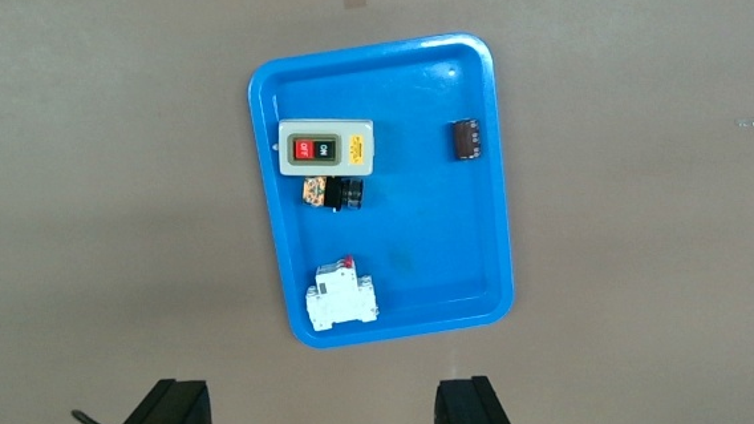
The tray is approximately 26cm in width.
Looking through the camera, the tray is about 60cm away.
